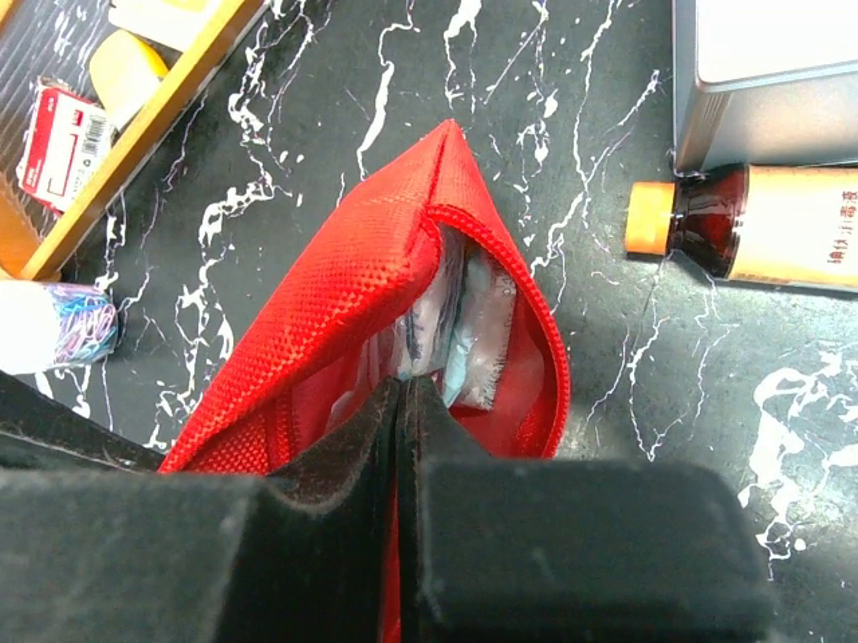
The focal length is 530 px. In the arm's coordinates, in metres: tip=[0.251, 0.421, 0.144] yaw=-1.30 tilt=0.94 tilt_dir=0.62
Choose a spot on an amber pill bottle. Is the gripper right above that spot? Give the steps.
Amber pill bottle: pixel (748, 221)
Going straight down, the gripper lands at: (401, 385)
Offset right in the image ~ 0.097 m
Offset up in the image ~ 0.053 m
Image right, in the arm's axes = (cos(yaw), sin(yaw)) = (cos(-1.30), sin(-1.30)) = (0.267, -0.964)
Image up, in the arm's axes = (-sin(yaw), cos(yaw)) = (0.964, 0.267)
Move = offset right * image right + offset up * image up = 0.097 * (0.267, -0.964) + 0.053 * (0.964, 0.267) = (0.077, -0.079) m
Goal = tip + move = (0.251, 0.421) + (0.077, -0.079) = (0.328, 0.342) m
Length of the move = sqrt(0.077**2 + (-0.079)**2) = 0.110 m
Lined up (within 0.02 m)? 0.110 >= 0.02, so no
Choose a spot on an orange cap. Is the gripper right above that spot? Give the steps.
Orange cap: pixel (650, 204)
Going straight down, the gripper lands at: (401, 385)
Offset right in the image ~ 0.064 m
Offset up in the image ~ 0.063 m
Image right, in the arm's axes = (cos(yaw), sin(yaw)) = (cos(-1.30), sin(-1.30)) = (0.267, -0.964)
Image up, in the arm's axes = (-sin(yaw), cos(yaw)) = (0.964, 0.267)
Move = offset right * image right + offset up * image up = 0.064 * (0.267, -0.964) + 0.063 * (0.964, 0.267) = (0.078, -0.045) m
Goal = tip + move = (0.251, 0.421) + (0.078, -0.045) = (0.329, 0.376) m
Length of the move = sqrt(0.078**2 + (-0.045)**2) = 0.090 m
Lined up (within 0.02 m)? 0.090 >= 0.02, so no
